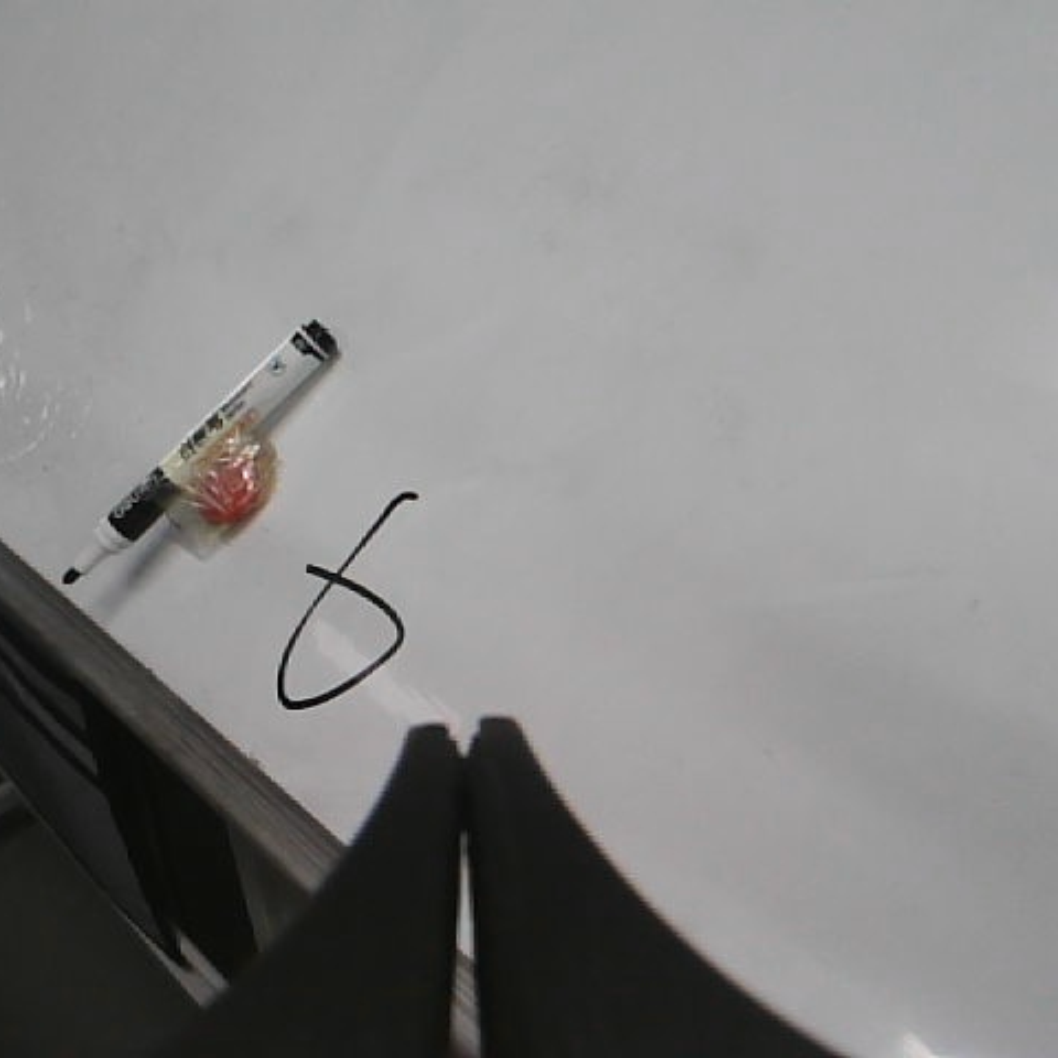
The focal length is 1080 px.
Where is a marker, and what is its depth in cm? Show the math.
Location: (309, 351)
Edge pixels: (66, 583), (327, 330)
Size in the image = sqrt((327 - 66)^2 + (583 - 330)^2) = 363 px
Actual size: about 14.0 cm
Depth = focal length * actual size / size in the image = 1080 * 14.0 / 363 = 41.7 cm
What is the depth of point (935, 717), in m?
0.267
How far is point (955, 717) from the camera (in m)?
0.265
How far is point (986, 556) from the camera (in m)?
0.272
